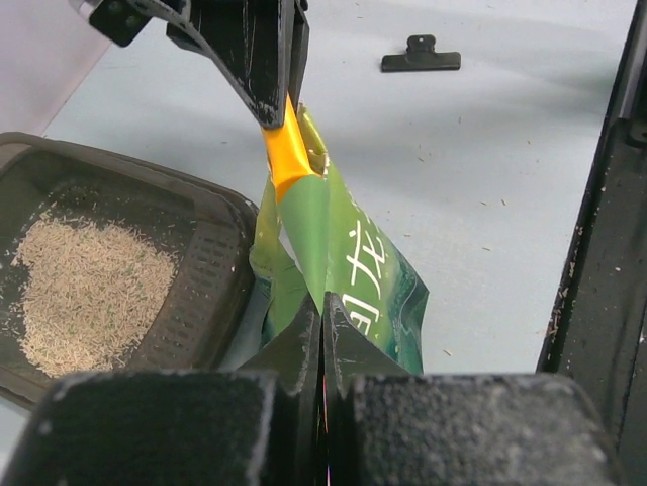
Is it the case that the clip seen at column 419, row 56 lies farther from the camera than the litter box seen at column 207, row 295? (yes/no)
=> Yes.
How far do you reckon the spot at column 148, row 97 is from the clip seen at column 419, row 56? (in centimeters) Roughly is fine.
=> About 38 centimeters.
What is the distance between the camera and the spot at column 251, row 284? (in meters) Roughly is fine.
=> About 0.38 meters.
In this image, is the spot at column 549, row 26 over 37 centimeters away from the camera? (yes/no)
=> Yes.
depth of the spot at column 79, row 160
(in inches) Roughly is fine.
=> About 17 inches.
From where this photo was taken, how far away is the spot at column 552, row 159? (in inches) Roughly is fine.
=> About 18 inches.
